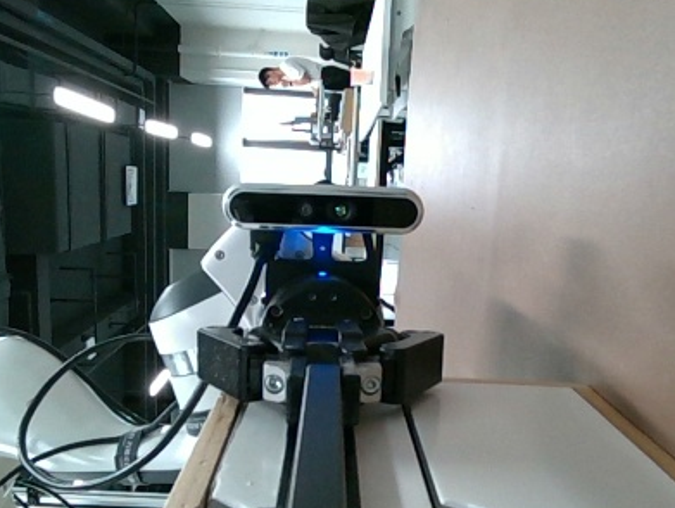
Order the spot at (515,190) and the bar located at (316,444) by distance to the camera: which is closest?
the bar located at (316,444)
Order the spot at (511,199) and the spot at (577,206) by distance to the camera: which is closest?
the spot at (577,206)
Order the spot at (615,85) and the spot at (247,476) by distance to the camera: which is closest?
the spot at (247,476)
